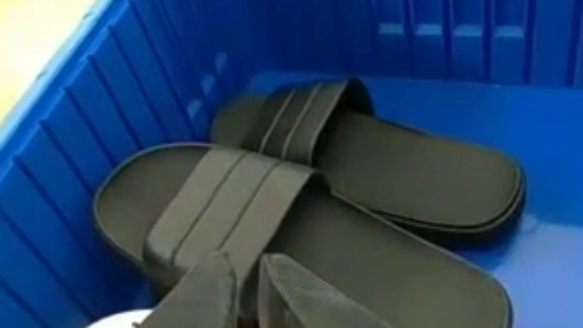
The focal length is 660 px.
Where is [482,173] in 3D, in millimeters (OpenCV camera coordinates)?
(132, 7, 489)

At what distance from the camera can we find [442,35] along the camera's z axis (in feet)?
1.901

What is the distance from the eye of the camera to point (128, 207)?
0.442 m

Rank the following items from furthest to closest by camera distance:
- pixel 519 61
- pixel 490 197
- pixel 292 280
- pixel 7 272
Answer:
pixel 519 61
pixel 490 197
pixel 7 272
pixel 292 280

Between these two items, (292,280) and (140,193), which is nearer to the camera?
(292,280)

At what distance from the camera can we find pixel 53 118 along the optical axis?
1.370ft

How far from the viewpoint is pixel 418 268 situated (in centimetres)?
40.5

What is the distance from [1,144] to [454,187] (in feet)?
1.019

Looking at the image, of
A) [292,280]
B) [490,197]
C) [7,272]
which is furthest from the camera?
[490,197]

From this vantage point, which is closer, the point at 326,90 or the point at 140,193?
the point at 140,193

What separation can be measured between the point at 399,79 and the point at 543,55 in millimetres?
120

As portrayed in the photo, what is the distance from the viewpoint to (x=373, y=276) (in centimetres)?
40.2

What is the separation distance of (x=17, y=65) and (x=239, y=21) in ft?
6.105

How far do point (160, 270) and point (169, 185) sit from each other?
0.226 ft

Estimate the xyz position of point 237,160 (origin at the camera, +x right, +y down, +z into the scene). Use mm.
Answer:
(-37, -2, 439)

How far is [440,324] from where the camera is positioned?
1.244 feet

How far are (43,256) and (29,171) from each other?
6.0cm

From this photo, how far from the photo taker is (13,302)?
0.398 m

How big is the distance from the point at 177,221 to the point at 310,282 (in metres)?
0.331

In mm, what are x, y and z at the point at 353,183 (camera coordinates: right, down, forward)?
(44, 15, 508)

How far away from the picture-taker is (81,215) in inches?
17.80

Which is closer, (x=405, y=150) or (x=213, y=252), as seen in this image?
(x=213, y=252)

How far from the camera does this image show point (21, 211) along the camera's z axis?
39.9cm
